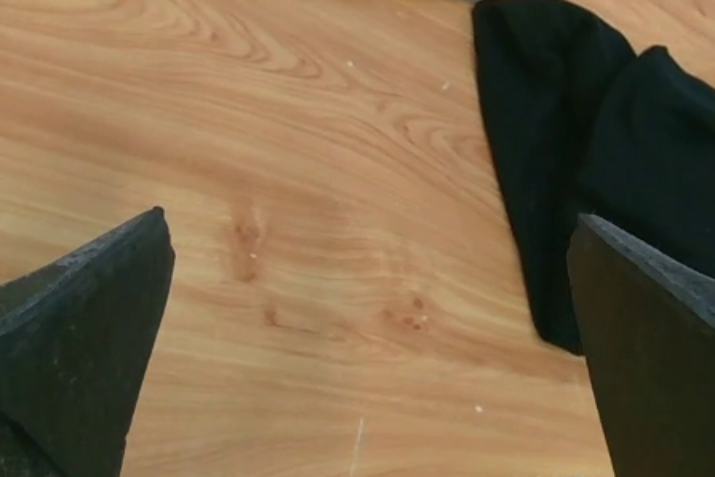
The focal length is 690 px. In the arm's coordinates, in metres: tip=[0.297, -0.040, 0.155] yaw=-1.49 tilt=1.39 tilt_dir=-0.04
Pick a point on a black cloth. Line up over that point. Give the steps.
Black cloth: at (624, 144)
Going straight down, the gripper lands at: (160, 340)
Offset right in the image: about 0.230 m
Offset up in the image: about 0.125 m
Image right, in the arm's axes = (cos(yaw), sin(yaw)) = (cos(-1.49), sin(-1.49)) = (0.081, -0.997)
Image up, in the arm's axes = (-sin(yaw), cos(yaw)) = (0.997, 0.081)
Move = offset right * image right + offset up * image up = 0.230 * (0.081, -0.997) + 0.125 * (0.997, 0.081) = (0.143, -0.219) m
Goal = tip + move = (0.297, -0.040) + (0.143, -0.219) = (0.440, -0.259) m
Length of the move = sqrt(0.143^2 + (-0.219)^2) = 0.262 m
Already lined up (within 0.02 m)? 0.262 >= 0.02, so no
